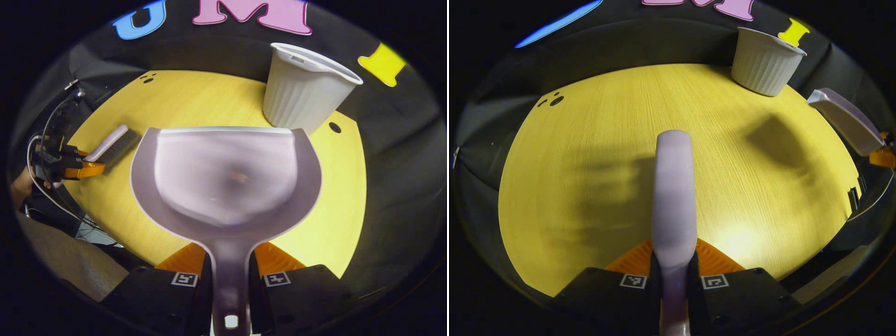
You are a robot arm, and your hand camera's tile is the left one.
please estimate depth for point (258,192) Estimated at 15.5cm.
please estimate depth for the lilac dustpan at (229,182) Estimated at 16.1cm.
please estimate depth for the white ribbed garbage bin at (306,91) Estimated at 22.2cm.
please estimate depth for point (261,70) Estimated at 42.1cm.
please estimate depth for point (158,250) Estimated at 24.7cm.
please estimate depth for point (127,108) Estimated at 44.1cm.
